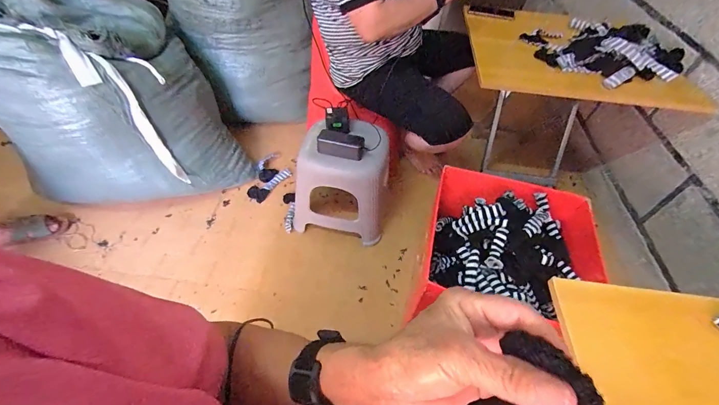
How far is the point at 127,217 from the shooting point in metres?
1.204

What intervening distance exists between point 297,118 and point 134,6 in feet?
2.405

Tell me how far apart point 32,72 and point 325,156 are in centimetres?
76.2

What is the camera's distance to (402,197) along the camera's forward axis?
145.0cm

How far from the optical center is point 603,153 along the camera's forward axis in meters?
1.312

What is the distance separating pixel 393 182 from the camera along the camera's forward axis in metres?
1.431

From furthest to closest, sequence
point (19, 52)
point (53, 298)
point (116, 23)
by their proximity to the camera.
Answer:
point (116, 23) > point (19, 52) > point (53, 298)

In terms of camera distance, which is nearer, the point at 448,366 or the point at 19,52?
the point at 448,366

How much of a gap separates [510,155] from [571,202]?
0.743 meters

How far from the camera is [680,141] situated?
41.93 inches

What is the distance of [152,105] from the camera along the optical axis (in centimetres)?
101.6

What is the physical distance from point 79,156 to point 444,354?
1.216 m

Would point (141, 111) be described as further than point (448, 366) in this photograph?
Yes

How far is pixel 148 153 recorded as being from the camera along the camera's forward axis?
1012 mm

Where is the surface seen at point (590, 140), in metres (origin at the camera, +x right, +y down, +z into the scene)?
(0.953, -0.258, 1.343)

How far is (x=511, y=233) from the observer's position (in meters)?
0.725

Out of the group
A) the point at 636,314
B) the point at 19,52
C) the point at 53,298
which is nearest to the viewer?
the point at 53,298

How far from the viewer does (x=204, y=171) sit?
1151 millimetres

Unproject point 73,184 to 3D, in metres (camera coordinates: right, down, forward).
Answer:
(-0.956, -0.060, 1.074)

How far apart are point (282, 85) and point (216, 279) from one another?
2.892ft

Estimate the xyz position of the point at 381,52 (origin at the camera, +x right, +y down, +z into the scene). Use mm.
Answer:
(72, -484, 1047)

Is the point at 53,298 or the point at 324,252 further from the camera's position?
the point at 324,252

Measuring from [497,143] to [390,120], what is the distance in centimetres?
57.1
